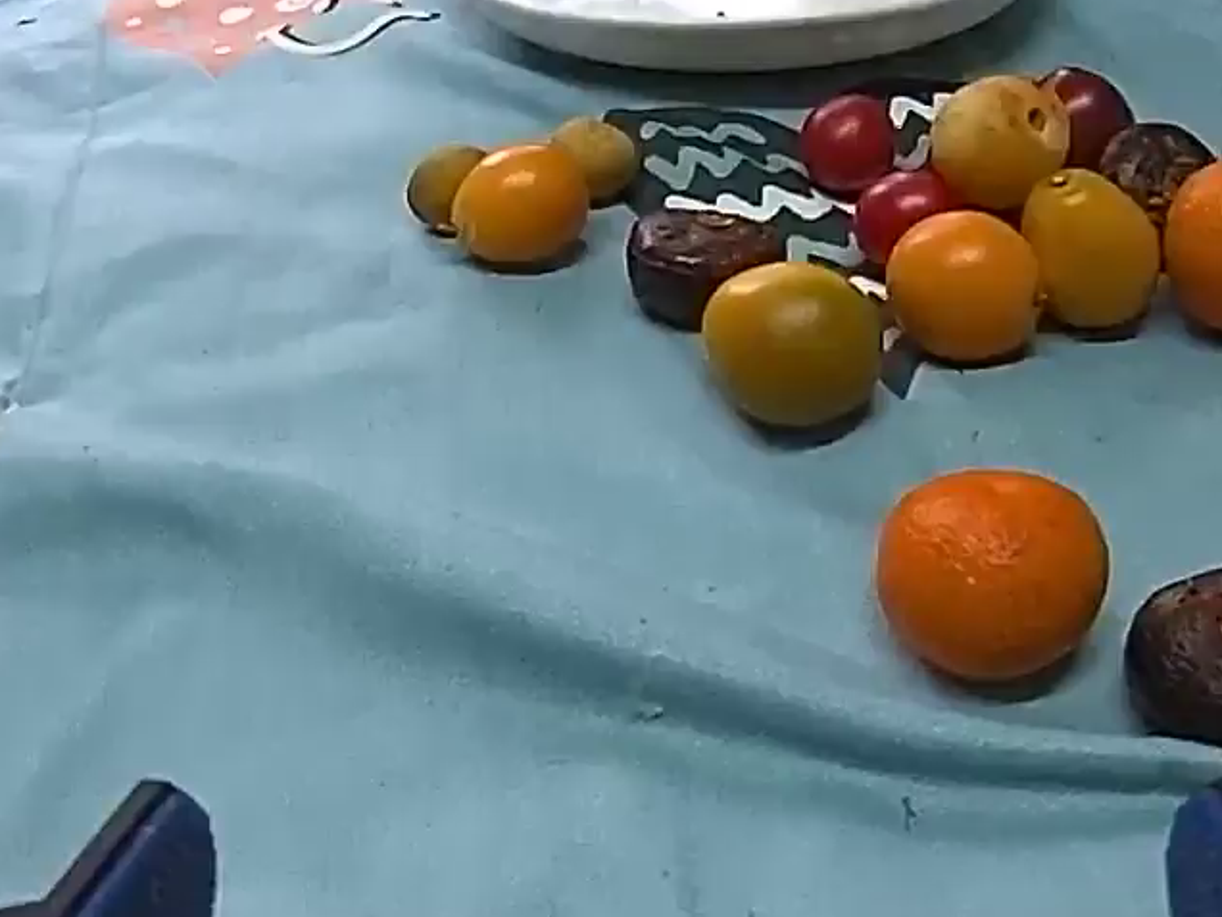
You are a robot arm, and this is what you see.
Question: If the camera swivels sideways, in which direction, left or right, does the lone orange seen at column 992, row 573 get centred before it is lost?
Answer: right

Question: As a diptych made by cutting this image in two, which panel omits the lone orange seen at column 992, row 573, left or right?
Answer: left

